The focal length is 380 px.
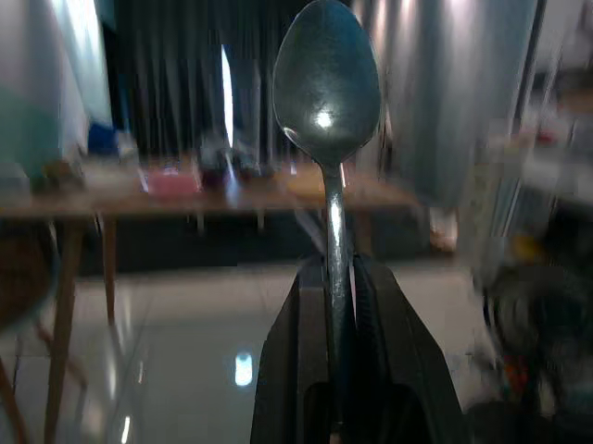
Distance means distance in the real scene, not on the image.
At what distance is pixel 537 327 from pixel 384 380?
1103mm

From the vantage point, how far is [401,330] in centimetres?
7.3

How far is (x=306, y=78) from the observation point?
0.396 ft

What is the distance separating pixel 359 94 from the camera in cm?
12.0

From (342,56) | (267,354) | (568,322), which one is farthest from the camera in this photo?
(568,322)

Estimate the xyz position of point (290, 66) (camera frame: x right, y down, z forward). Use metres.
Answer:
(-0.002, -0.049, 0.121)

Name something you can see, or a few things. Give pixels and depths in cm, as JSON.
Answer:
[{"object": "spoon", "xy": [327, 83], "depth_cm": 11.9}]

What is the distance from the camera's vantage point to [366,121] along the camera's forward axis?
0.12 metres

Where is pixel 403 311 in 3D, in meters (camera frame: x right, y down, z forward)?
(0.022, 0.019, 0.078)

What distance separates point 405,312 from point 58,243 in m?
1.26

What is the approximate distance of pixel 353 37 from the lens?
116 millimetres

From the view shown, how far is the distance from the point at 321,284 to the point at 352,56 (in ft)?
0.24

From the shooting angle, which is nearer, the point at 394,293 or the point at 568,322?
the point at 394,293

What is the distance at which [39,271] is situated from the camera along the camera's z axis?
3.304 feet

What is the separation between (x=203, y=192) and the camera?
1.05 metres

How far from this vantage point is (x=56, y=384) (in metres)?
1.01

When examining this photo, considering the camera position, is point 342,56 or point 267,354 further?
point 342,56

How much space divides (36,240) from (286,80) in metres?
1.14
